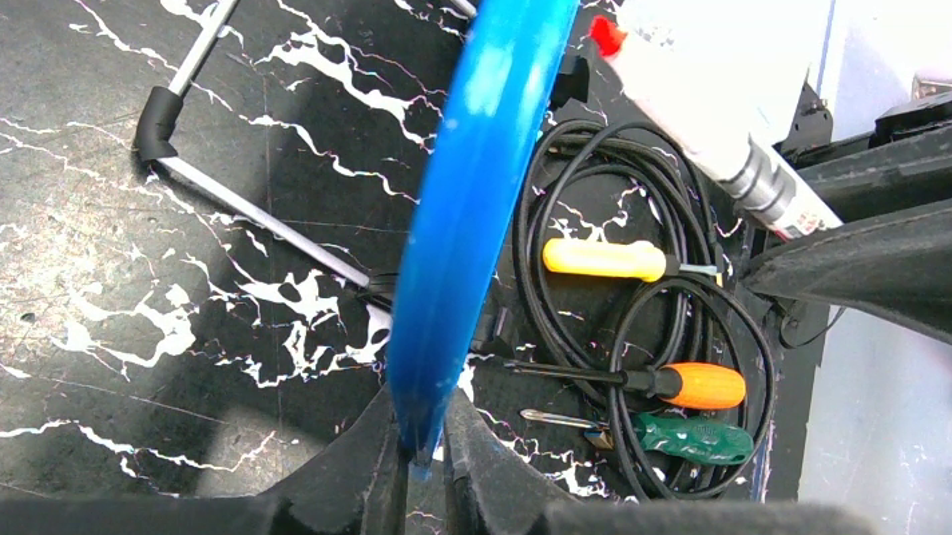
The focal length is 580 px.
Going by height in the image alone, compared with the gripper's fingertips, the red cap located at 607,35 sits higher.
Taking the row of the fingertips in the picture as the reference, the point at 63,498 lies below it.
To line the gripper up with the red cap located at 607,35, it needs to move 2.6 cm right.
